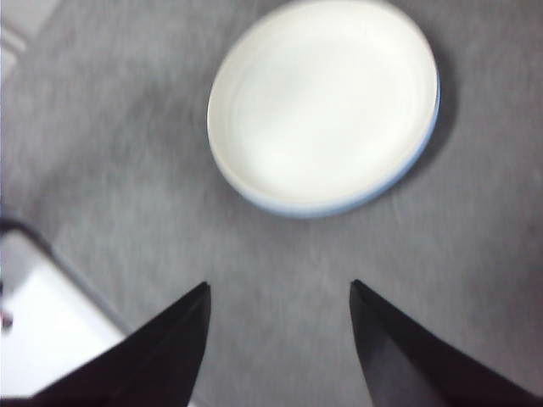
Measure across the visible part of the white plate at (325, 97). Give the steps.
Real size ≈ 20.7 cm
Opposite edges: (208, 108), (437, 108)
Apparent size = 437 − 208 = 229 px
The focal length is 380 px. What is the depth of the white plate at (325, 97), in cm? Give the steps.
Depth = focal length × real size ÷ apparent size = 380 × 20.7 ÷ 229 = 34.3 cm
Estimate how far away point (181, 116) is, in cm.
43.5
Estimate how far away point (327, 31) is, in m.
0.373
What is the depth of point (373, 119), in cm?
32.9
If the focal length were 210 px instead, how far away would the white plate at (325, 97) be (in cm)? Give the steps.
Depth = focal length × real size ÷ apparent size = 210 × 20.7 ÷ 229 = 19.0 cm
